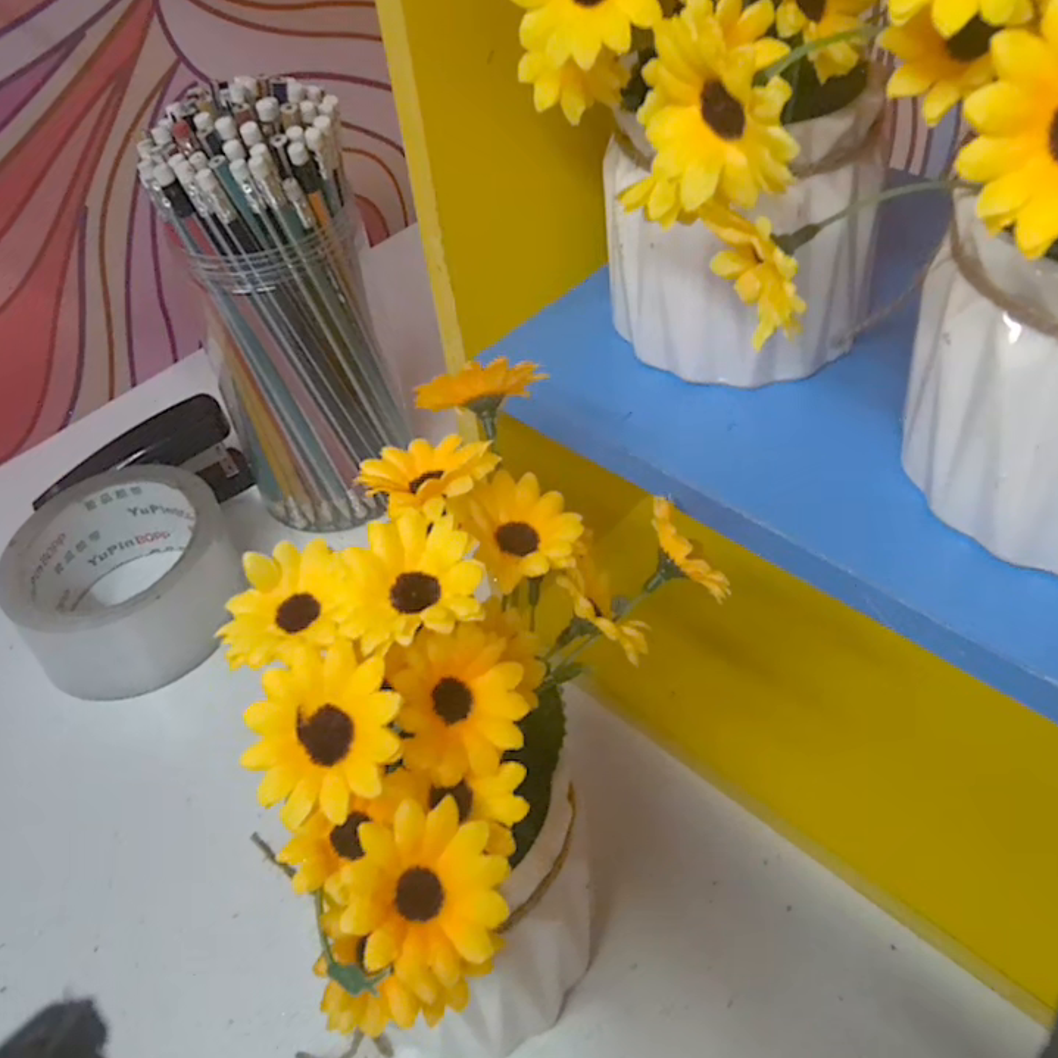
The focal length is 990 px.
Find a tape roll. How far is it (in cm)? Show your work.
Location: (147, 512)
Edge pixels: (64, 489), (188, 672)
Size in the image = sqrt((188 - 64)^2 + (672 - 489)^2) = 221 px
True size: about 10.9 cm
Distance from the camera = focal length * true size / size in the image = 990 * 10.9 / 221 = 48.8 cm
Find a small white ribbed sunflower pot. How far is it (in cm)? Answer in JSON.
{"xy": [686, 322], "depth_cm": 32.0}
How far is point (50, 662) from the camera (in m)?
0.44
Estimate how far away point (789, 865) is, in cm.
37.1
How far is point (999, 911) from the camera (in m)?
0.34
